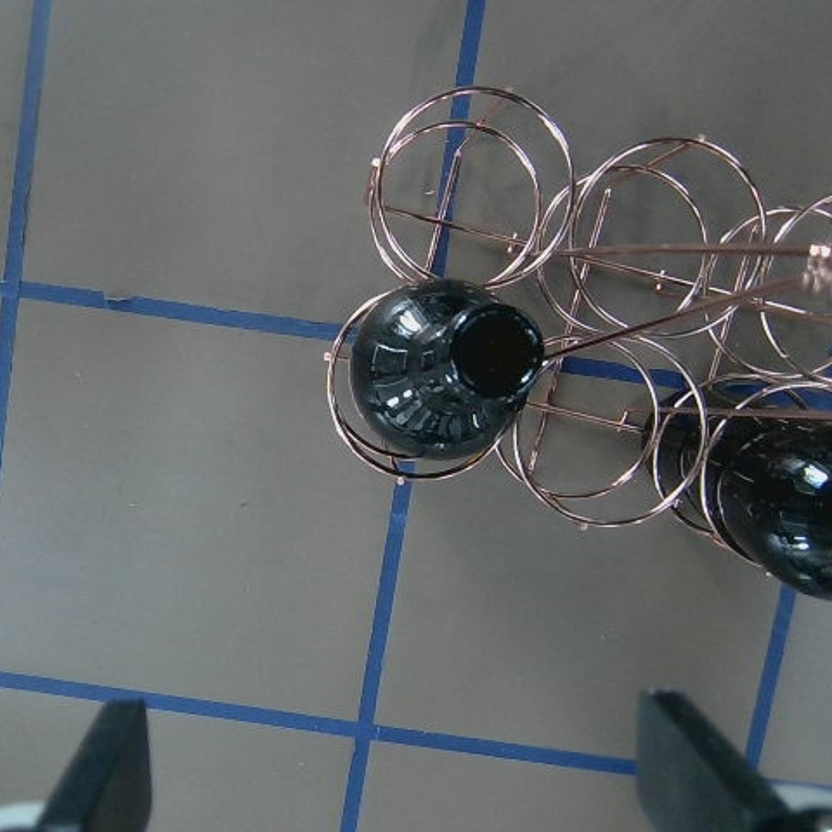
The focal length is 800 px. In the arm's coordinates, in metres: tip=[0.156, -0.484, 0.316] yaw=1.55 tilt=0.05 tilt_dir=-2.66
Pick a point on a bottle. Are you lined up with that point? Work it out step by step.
Bottle: pixel (446, 356)
Spot straight below the gripper: (362, 487)
Gap right in the picture ≈ 0.018 m
Gap up in the picture ≈ 0.072 m
Picture right, in the arm's axes = (cos(yaw), sin(yaw)) = (cos(1.55), sin(1.55)) = (0.021, 1.000)
Picture up, in the arm's axes = (-sin(yaw), cos(yaw)) = (-1.000, 0.021)
Move = gap right * picture right + gap up * picture up = 0.018 * (0.021, 1.000) + 0.072 * (-1.000, 0.021) = (-0.072, 0.020) m
Goal = tip + move = (0.156, -0.484) + (-0.072, 0.020) = (0.084, -0.464) m
Distance to move = sqrt((-0.072)^2 + 0.020^2) = 0.075 m
Lined up (within 0.02 m)? 0.075 >= 0.02, so no
